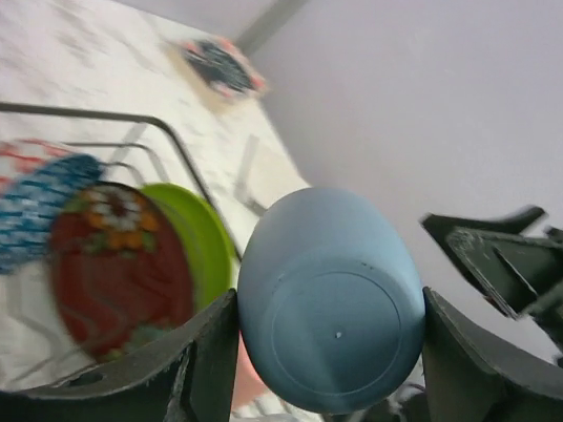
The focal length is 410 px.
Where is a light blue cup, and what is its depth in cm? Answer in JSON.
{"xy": [332, 302], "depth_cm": 11.6}
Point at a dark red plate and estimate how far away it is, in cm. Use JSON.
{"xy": [122, 282], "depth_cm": 34.3}
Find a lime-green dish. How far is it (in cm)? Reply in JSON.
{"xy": [196, 222], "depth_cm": 36.8}
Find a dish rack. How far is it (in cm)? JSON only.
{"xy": [28, 309], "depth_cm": 35.0}
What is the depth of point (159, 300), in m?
0.333
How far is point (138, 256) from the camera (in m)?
0.334
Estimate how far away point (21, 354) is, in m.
0.331
